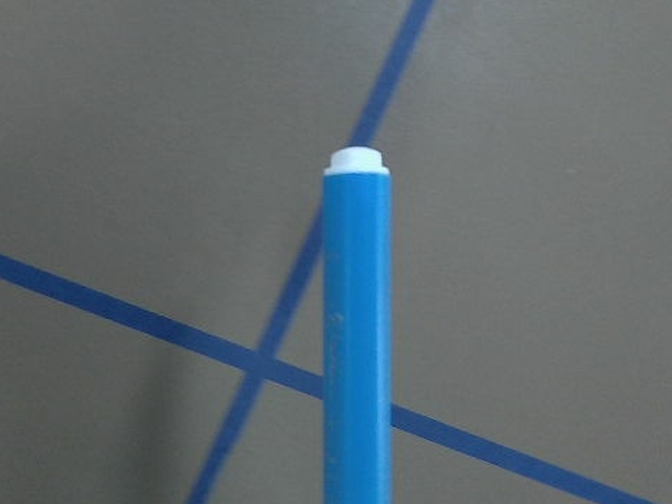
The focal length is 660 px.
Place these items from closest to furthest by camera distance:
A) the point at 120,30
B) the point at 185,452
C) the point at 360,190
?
the point at 360,190
the point at 120,30
the point at 185,452

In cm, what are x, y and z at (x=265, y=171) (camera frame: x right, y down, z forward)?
(-3.3, -3.7, 30.2)

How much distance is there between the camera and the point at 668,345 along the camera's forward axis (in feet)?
1.173

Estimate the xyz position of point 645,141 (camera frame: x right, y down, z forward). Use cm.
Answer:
(15.8, -5.7, 34.3)

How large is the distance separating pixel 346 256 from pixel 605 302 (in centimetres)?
25.3

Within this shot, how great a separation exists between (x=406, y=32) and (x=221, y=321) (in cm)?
16.2

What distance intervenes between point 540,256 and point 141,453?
0.704ft

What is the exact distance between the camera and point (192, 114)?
0.292 m

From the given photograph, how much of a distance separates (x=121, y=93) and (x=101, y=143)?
2.4cm

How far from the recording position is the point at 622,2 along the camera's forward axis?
0.332m

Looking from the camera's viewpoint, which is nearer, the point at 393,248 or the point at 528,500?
the point at 393,248

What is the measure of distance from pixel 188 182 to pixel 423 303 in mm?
127

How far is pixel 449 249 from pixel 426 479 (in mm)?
115

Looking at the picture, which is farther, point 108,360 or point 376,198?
point 108,360

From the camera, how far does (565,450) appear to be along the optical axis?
1.151 feet

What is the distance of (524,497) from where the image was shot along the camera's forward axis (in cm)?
34.9

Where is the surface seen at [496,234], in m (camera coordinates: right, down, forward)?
(0.079, -0.009, 0.330)

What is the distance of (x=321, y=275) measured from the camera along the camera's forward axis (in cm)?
31.3

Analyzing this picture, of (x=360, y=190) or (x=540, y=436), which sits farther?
(x=540, y=436)

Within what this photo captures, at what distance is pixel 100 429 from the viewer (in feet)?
0.977

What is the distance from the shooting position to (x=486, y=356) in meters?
0.336

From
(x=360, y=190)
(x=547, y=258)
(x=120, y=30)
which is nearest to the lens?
(x=360, y=190)

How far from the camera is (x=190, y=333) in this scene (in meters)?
0.302
